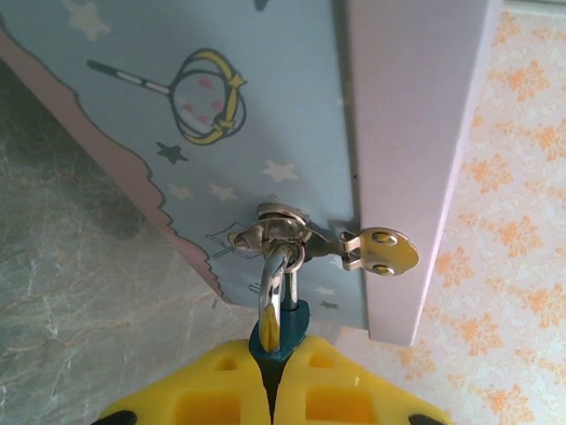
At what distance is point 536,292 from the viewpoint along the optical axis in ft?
1.863

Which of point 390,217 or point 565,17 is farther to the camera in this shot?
point 565,17

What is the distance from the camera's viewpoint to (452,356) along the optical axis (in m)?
0.591

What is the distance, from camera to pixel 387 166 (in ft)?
0.226

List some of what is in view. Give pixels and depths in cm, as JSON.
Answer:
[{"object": "hasp", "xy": [375, 251], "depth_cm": 8.9}, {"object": "metal shackle", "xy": [272, 285], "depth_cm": 8.2}, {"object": "pastel-blue tin", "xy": [248, 68], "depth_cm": 5.9}]

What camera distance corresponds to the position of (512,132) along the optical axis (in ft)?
2.002

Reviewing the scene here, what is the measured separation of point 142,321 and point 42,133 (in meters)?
0.101

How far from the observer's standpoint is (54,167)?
0.406 ft

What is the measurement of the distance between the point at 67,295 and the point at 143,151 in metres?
0.091

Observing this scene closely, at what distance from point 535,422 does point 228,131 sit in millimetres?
639

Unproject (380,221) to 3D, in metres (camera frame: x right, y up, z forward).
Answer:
(0.018, -0.002, 0.081)

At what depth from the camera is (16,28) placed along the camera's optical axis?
0.061 metres

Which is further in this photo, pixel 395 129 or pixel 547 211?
pixel 547 211

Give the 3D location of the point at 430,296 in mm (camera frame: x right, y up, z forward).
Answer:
(211, -119, 615)

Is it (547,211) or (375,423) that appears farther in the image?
(547,211)

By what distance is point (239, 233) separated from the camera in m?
0.099

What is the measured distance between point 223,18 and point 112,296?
5.51 inches

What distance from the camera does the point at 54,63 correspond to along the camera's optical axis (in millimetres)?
65
